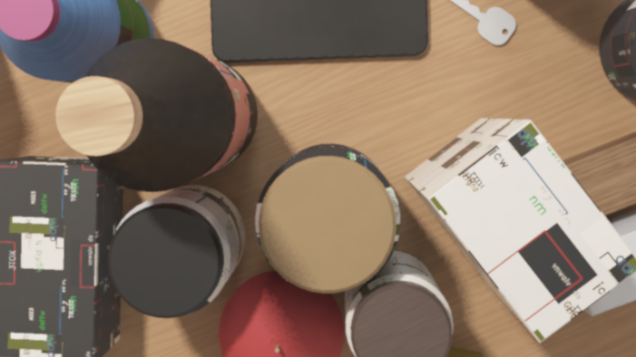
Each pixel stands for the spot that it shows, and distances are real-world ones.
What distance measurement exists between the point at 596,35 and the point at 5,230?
400mm

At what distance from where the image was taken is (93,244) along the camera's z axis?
2.006 feet

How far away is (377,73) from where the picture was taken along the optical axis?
676 millimetres

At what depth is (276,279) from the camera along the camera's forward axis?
632 mm

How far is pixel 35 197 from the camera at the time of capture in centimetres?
61.0

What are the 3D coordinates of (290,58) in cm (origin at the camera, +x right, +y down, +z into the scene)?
(-1.8, -8.0, 66.8)

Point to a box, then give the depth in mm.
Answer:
(523, 222), 504 mm

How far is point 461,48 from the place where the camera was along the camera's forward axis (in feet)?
2.210

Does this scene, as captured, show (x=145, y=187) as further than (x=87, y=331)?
No

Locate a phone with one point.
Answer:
[318,7]

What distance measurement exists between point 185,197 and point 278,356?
11.4cm

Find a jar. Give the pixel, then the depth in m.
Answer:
(327, 219), 0.544 m

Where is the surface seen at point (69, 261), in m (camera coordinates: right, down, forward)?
(-0.152, 0.051, 0.613)

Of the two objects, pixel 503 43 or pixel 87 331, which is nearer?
pixel 87 331

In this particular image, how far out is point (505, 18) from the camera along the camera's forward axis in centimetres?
66.8

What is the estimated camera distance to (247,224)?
2.244 ft

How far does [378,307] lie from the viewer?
1.820ft

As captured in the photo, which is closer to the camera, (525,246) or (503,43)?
(525,246)

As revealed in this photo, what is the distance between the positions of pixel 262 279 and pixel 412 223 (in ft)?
0.374

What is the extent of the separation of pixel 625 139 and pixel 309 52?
212mm
